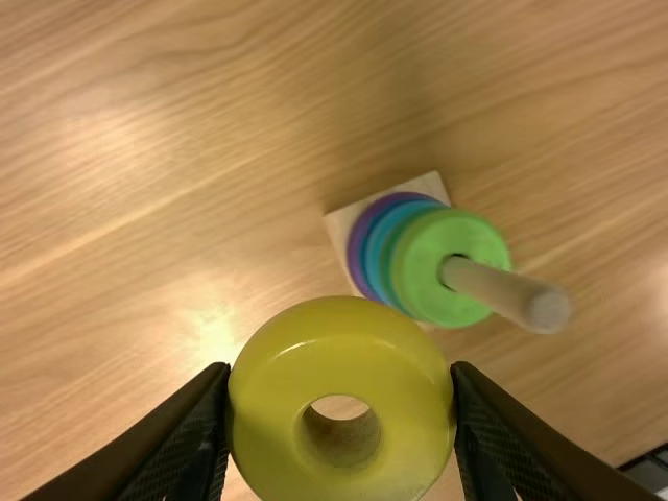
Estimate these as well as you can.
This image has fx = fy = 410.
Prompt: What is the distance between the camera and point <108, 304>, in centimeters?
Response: 28.1 cm

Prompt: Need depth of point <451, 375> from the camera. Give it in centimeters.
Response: 8.0 cm

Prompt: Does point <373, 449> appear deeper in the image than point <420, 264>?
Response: no

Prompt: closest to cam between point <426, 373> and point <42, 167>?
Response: point <426, 373>

